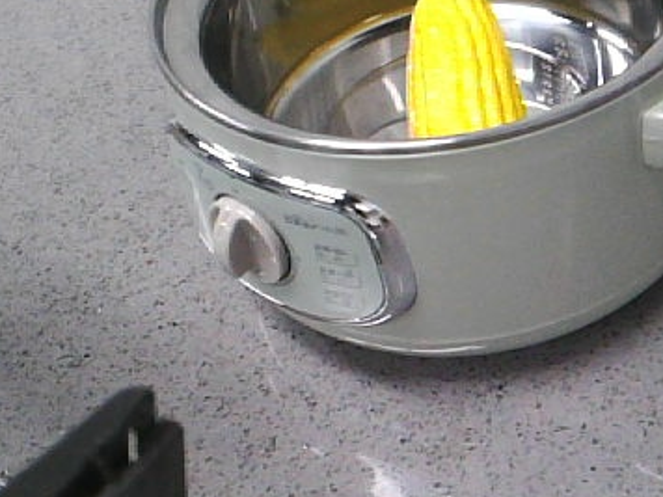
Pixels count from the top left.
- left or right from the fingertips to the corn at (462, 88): right
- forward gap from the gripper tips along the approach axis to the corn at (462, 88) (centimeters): 28
